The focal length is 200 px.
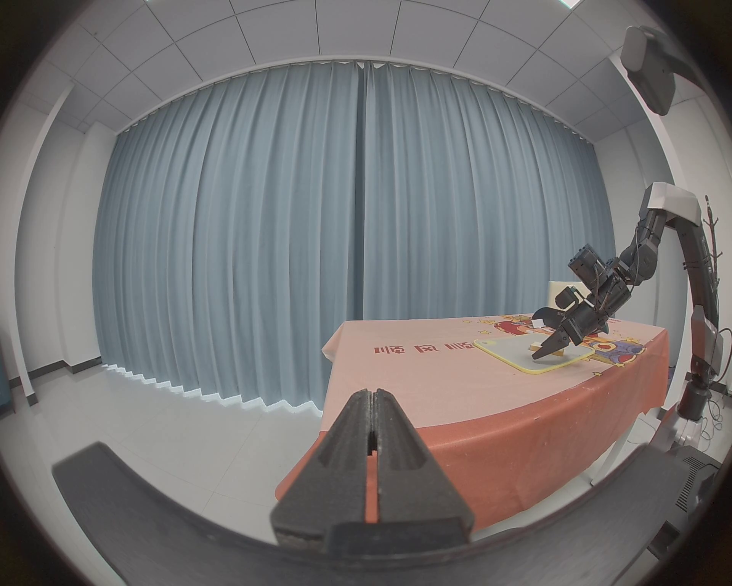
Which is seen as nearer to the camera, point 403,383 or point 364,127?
point 403,383

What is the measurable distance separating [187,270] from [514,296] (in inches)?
97.25

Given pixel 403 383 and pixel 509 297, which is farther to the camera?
pixel 509 297

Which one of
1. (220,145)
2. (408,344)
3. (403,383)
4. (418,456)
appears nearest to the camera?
(418,456)

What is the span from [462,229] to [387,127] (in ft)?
2.966

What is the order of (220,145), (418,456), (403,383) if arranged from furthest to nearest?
(220,145), (403,383), (418,456)

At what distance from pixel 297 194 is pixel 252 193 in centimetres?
33.2

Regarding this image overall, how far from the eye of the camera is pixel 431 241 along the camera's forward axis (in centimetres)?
121.9

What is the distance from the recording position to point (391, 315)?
123.8 centimetres

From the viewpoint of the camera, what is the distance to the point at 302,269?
1.206 meters

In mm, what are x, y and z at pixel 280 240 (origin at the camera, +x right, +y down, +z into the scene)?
(-539, -332, 1179)

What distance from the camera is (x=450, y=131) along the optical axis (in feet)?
3.861

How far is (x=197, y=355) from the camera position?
119.7cm

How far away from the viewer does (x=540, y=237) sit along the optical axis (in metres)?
1.258

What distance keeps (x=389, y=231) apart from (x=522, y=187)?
1219 mm

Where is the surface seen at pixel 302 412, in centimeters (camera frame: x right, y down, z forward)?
(-44.0, 85.4, 124.4)

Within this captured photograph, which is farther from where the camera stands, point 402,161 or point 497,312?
point 497,312

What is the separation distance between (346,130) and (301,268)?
39.70 inches

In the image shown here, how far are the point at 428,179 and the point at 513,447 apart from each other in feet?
4.655

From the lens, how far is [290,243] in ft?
3.878

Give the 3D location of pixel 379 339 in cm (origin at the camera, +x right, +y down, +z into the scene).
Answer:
(3.7, 12.1, 50.1)

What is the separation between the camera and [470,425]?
0.169m

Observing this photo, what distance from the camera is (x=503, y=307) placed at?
1.278m
